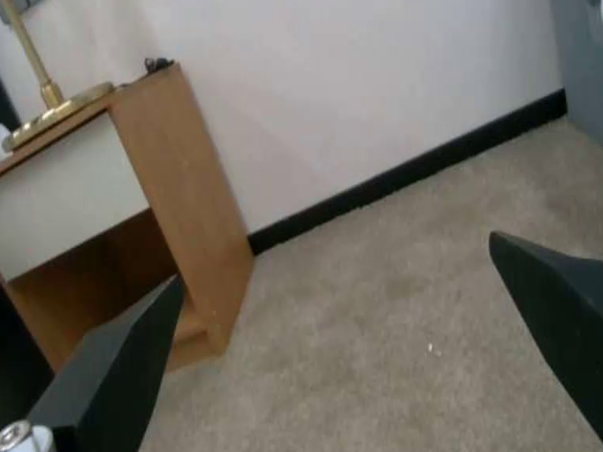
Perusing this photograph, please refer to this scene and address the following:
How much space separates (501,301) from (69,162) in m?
0.731

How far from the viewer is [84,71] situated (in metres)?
0.969

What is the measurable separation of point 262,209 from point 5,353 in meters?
0.659

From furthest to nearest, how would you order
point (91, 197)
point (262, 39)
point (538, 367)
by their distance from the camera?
1. point (262, 39)
2. point (91, 197)
3. point (538, 367)

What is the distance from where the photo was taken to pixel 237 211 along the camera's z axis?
1.016 meters

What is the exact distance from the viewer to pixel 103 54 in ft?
3.120

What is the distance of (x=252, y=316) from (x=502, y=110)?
0.677m

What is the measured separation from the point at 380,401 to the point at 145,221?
0.734m

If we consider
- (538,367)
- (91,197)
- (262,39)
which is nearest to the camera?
(538,367)

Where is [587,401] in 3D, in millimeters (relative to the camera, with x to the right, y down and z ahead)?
(67, 31, 90)

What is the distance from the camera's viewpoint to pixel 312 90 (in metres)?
0.920

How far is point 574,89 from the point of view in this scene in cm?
77.4

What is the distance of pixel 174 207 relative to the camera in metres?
0.762

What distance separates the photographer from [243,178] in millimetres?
1014

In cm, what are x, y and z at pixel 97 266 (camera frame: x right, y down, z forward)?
(-52.3, 7.6, 100.9)

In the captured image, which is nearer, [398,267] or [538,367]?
[538,367]

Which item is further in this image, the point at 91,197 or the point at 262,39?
the point at 262,39

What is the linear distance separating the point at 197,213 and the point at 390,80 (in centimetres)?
49.4

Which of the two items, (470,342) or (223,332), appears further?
(223,332)

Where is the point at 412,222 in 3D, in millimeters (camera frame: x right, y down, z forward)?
(242, -7, 841)

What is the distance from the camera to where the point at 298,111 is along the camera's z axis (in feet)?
3.088

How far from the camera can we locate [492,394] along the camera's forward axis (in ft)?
1.545

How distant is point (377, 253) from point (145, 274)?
64.6cm
